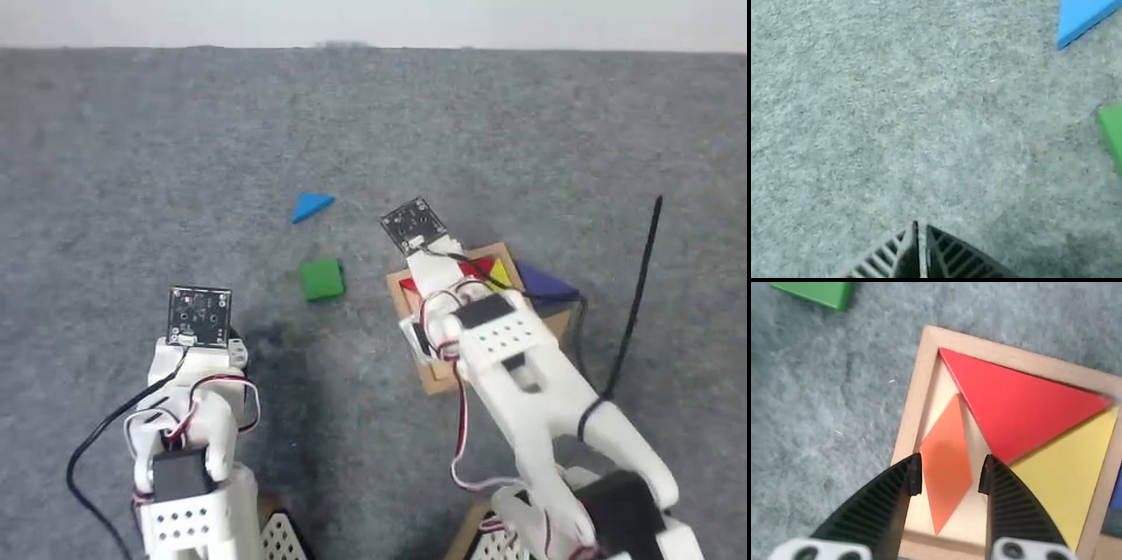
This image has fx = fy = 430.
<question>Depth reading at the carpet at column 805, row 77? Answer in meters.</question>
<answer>0.261</answer>
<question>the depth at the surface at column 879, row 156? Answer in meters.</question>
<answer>0.218</answer>
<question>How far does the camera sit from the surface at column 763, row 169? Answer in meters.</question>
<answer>0.230</answer>
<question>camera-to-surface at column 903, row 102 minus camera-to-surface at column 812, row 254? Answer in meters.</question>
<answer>0.035</answer>
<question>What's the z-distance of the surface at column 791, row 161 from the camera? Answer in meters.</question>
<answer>0.229</answer>
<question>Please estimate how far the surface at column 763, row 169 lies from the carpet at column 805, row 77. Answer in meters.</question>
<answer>0.062</answer>
